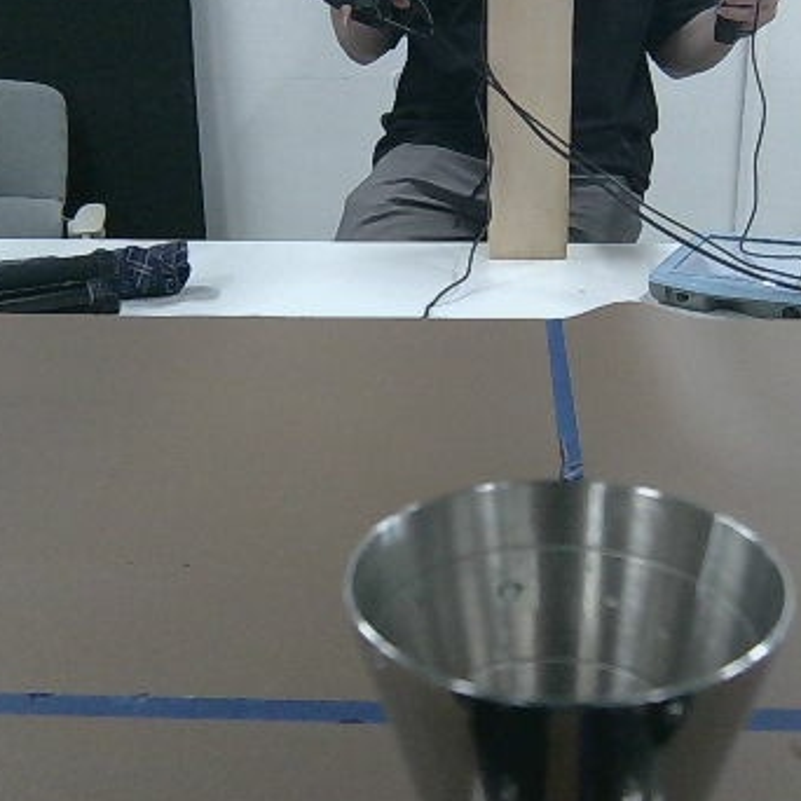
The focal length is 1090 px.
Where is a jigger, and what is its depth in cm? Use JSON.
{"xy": [572, 640], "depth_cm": 21.3}
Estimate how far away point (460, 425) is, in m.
0.528
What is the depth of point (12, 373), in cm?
60.2
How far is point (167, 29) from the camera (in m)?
2.327
